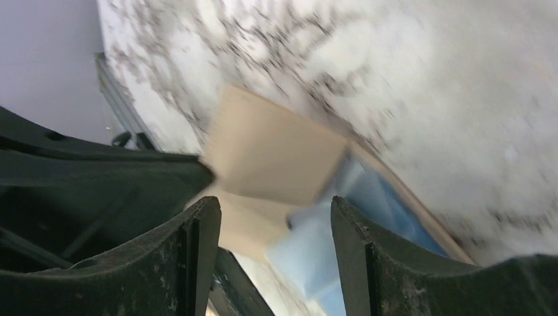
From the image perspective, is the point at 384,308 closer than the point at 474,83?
Yes

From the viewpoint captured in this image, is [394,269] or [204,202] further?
[204,202]

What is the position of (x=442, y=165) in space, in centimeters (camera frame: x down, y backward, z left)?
(0.3, -11.1, -5.9)

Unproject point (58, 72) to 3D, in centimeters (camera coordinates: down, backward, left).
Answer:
(-13.5, -49.8, 34.9)

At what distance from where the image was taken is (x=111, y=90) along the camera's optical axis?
1.630ft

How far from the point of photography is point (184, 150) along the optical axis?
0.32m

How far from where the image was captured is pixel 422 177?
4.64 inches

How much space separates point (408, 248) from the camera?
0.267ft

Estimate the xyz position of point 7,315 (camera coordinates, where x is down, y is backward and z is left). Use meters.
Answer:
(0.021, -0.041, 0.036)

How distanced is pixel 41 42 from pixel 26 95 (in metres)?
0.09

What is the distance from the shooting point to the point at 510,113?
90mm

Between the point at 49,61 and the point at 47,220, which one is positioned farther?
the point at 49,61

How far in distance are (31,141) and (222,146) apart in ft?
0.30

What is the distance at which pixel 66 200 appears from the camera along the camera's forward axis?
14.8cm

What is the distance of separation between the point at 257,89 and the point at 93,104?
49.8cm

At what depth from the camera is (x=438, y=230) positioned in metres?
0.12

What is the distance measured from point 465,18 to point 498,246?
75mm

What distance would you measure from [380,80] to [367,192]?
4.9cm

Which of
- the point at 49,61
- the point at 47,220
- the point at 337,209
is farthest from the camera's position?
the point at 49,61

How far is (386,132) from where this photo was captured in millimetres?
126

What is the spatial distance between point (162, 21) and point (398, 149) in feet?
0.77

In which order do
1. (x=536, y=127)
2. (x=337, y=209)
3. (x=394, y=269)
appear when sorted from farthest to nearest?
(x=337, y=209) > (x=536, y=127) > (x=394, y=269)

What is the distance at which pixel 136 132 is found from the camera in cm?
43.9
